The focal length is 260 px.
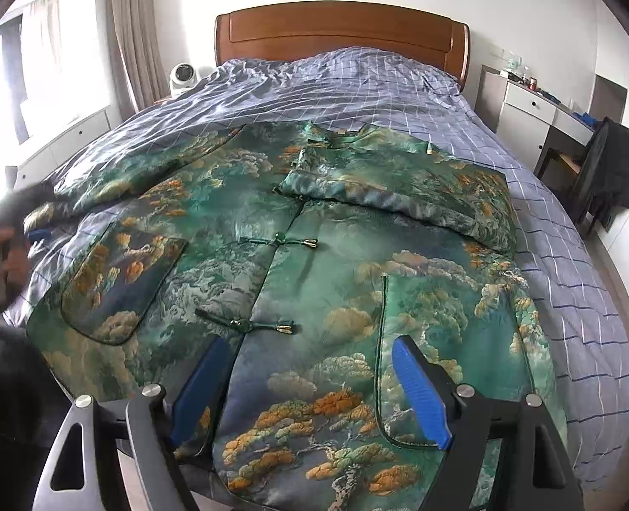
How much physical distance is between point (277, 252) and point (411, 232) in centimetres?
14.4

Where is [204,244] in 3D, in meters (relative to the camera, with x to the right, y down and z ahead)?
(-0.117, -0.013, 0.262)

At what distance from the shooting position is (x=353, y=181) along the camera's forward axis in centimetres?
31.8

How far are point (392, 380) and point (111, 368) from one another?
0.23 metres

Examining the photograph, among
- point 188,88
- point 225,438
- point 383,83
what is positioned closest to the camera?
point 225,438

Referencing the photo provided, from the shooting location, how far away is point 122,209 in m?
0.34

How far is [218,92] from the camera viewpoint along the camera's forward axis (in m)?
1.03

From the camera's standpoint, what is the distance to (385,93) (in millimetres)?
1006

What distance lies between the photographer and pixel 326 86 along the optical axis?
3.605ft

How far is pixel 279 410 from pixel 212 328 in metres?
0.08

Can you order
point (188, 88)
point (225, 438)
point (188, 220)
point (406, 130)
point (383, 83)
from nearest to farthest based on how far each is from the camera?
1. point (225, 438)
2. point (188, 220)
3. point (406, 130)
4. point (383, 83)
5. point (188, 88)

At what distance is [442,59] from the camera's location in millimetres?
1279

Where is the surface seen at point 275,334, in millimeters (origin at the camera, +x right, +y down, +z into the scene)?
(-28, 58, 185)

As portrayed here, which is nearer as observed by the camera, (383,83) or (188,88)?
(383,83)

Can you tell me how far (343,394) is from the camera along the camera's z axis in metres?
0.16

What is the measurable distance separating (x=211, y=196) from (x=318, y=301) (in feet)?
0.75

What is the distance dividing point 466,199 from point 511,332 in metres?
0.19

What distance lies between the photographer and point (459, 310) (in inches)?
7.63

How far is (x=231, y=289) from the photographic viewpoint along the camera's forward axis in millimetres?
214

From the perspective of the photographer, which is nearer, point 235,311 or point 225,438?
point 225,438

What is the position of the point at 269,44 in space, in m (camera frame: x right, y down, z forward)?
(-0.314, -1.539, 1.433)

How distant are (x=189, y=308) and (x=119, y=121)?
2637mm

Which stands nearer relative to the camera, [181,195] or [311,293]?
[311,293]
